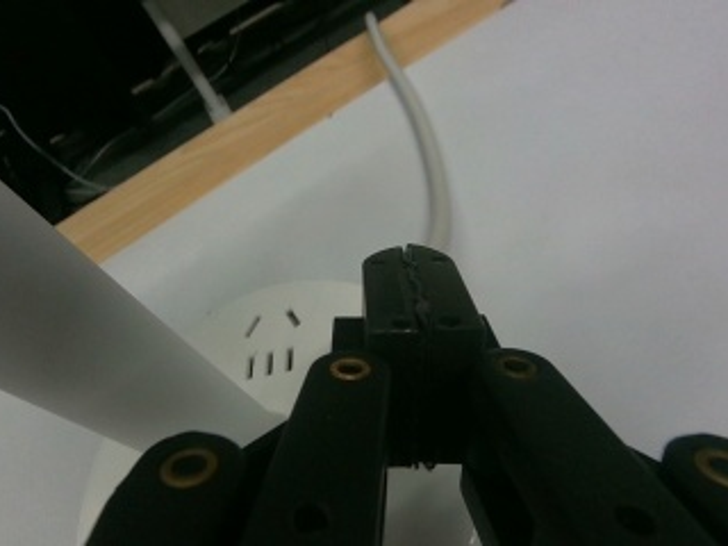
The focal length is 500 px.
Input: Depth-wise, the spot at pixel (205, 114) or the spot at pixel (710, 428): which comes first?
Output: the spot at pixel (710, 428)
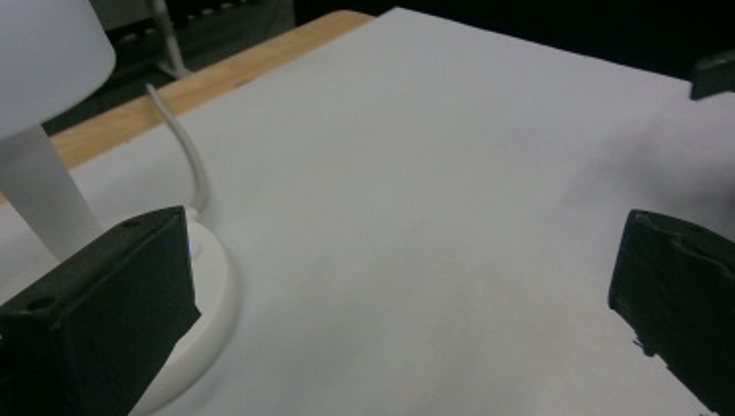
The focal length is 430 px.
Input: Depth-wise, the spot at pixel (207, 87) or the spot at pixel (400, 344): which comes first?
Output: the spot at pixel (400, 344)
